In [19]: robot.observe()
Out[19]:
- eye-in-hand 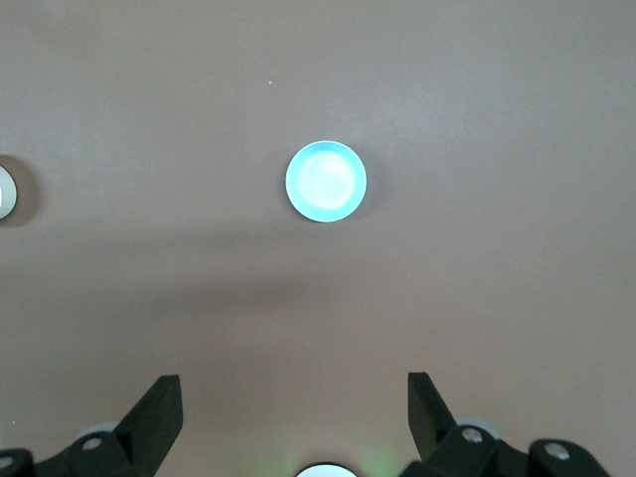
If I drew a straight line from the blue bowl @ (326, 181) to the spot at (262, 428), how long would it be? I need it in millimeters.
Just about 465 mm.
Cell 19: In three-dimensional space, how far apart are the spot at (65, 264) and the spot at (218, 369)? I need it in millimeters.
Approximately 322 mm.
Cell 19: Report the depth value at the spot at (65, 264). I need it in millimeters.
Approximately 663 mm.
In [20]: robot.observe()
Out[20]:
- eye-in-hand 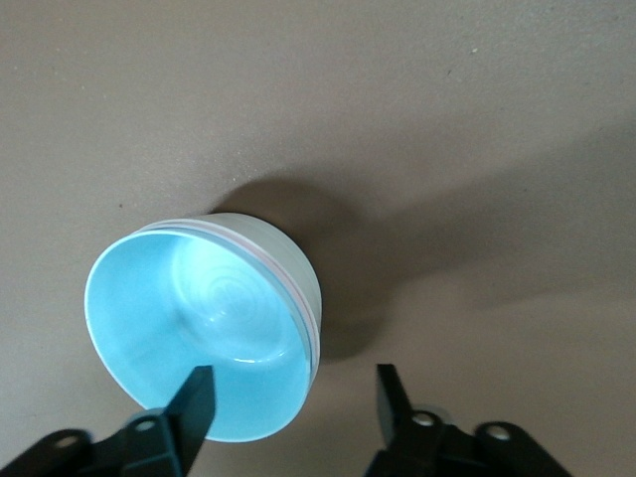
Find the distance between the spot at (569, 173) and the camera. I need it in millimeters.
Its depth is about 168 mm.
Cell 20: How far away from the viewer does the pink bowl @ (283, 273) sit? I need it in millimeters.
164 mm, roughly.
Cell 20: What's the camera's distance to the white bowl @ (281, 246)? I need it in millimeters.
About 186 mm from the camera.
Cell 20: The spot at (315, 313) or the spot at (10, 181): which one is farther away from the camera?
The spot at (10, 181) is farther.
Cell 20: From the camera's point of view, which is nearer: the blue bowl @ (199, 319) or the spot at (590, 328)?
The spot at (590, 328) is nearer the lens.
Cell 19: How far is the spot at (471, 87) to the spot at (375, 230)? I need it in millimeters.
Approximately 259 mm.
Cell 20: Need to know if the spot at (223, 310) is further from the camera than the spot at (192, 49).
yes
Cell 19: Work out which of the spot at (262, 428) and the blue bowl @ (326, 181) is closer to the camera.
It's the blue bowl @ (326, 181).
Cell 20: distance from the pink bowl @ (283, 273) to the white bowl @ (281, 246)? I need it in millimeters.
About 25 mm.
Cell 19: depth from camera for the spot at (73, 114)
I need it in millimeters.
The camera is 612 mm from the spot at (73, 114).
